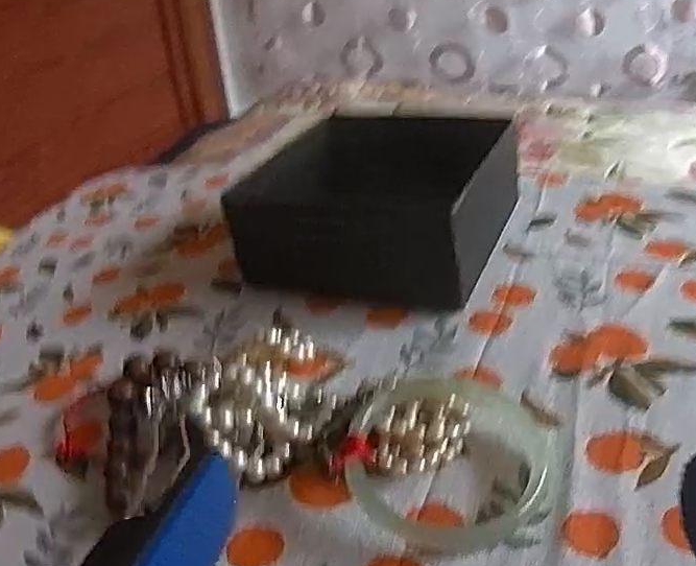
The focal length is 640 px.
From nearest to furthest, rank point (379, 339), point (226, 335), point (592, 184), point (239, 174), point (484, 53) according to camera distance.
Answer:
point (379, 339) < point (226, 335) < point (592, 184) < point (239, 174) < point (484, 53)

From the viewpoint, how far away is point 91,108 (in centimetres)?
116.3

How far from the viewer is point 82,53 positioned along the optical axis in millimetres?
1122

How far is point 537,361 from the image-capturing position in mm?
266

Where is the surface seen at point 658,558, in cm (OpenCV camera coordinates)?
(9.6, 8.8, 17.4)

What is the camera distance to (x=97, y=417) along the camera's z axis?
284 millimetres

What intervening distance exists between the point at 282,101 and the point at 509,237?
123.3cm

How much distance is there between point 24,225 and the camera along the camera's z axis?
3.390ft

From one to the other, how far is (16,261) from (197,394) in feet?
0.955

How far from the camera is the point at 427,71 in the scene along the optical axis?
7.080 ft

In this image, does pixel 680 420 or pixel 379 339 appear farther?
pixel 379 339

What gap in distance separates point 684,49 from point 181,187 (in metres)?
1.881

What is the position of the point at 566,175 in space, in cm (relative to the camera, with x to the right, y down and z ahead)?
(14.5, -7.2, 41.0)

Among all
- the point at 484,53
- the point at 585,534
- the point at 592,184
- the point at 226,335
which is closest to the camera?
the point at 585,534

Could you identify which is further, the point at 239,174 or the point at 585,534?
the point at 239,174

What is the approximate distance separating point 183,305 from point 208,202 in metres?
0.139

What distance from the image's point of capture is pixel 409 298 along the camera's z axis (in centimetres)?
30.9

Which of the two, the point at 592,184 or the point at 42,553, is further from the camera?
the point at 592,184

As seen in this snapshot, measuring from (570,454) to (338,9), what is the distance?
2.195m

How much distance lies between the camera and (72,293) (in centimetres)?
39.0

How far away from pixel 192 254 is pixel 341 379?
17.0cm

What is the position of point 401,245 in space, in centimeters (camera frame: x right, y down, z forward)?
(2.4, -1.7, 29.4)

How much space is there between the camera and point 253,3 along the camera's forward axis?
2244 millimetres
